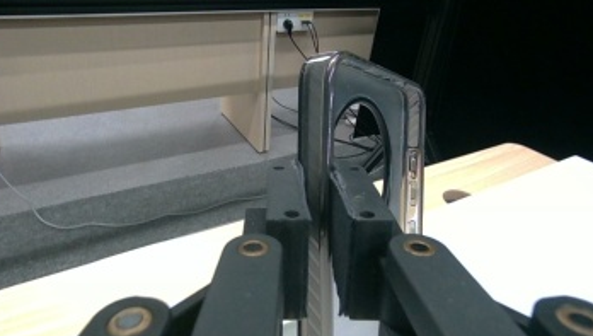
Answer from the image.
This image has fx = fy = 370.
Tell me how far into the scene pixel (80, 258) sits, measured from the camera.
121.9 cm
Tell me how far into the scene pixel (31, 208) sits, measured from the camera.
140.5 cm
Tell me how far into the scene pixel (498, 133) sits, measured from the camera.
130.2 cm
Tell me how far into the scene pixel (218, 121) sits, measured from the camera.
217.4 cm
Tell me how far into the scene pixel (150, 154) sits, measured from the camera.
181.1 cm
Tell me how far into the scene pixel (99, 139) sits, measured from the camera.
190.4 cm
